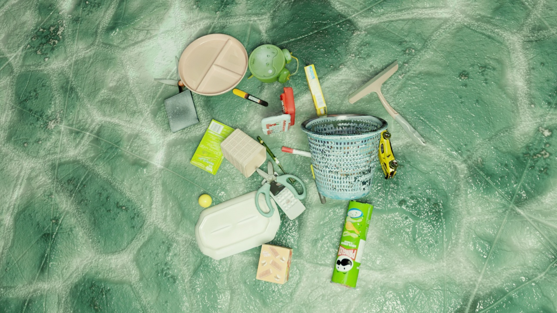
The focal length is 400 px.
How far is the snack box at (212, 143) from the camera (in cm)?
124.7
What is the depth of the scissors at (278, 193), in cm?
116.7
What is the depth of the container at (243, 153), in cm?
119.0
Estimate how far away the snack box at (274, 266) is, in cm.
111.0
